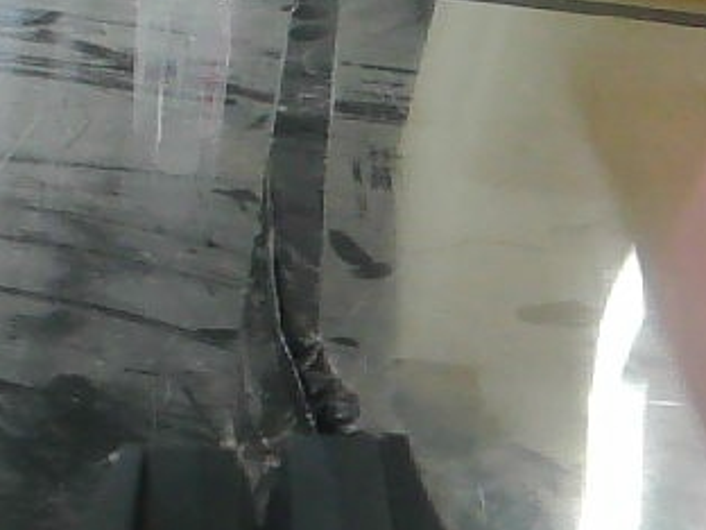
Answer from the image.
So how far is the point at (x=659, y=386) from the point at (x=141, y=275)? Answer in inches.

Around 4.5 in

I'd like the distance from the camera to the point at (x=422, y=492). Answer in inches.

Around 3.8 in

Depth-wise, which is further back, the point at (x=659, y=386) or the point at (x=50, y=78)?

The point at (x=50, y=78)

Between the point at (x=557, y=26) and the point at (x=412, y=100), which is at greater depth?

The point at (x=557, y=26)

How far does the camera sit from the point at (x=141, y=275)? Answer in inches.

Around 9.8 in

